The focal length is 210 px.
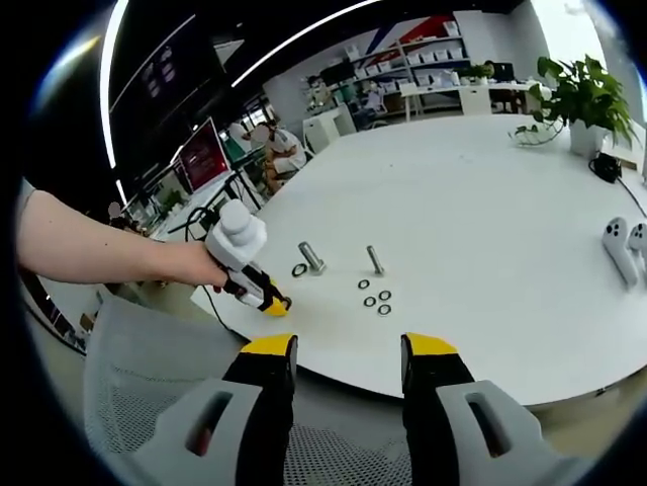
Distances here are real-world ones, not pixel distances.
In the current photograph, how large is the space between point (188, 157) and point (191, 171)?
73 millimetres

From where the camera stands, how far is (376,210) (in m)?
0.485

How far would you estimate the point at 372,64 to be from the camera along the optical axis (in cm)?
427.6

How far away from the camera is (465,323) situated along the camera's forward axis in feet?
0.730

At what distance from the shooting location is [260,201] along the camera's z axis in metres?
2.370

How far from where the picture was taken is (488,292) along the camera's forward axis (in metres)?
0.236

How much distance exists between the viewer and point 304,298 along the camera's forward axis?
0.367 meters

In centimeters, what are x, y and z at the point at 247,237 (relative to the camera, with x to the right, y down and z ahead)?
(-11.3, -0.6, 24.7)

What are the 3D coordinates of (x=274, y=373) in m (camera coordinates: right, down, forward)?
(-0.026, 0.052, 0.071)

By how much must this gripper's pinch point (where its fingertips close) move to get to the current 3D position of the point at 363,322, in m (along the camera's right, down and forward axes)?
(0.024, 0.059, 0.161)

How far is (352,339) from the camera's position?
0.274 m

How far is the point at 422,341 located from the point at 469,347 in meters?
0.174

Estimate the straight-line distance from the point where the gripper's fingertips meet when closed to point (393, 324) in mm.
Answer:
163

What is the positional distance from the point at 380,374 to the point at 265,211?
2.304ft

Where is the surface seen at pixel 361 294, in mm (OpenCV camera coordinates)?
(35, 81, 328)

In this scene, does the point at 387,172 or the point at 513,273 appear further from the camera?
the point at 387,172

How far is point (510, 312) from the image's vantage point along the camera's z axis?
0.199 metres

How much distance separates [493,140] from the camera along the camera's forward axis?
54.5 centimetres

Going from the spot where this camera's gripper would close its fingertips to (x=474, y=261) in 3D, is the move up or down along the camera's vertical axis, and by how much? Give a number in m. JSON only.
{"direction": "up", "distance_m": 0.026}

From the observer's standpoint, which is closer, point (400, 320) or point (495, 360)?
point (495, 360)

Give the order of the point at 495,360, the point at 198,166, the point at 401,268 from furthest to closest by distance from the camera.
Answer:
1. the point at 198,166
2. the point at 401,268
3. the point at 495,360

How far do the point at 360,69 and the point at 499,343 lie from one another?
6.578m

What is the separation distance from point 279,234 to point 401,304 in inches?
16.12

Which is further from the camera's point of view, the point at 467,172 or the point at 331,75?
the point at 331,75

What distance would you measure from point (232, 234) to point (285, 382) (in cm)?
20.7

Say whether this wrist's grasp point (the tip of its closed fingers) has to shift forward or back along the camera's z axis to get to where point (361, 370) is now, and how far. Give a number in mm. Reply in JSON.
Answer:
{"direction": "forward", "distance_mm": 107}

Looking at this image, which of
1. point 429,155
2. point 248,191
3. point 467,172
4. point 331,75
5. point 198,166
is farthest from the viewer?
point 331,75
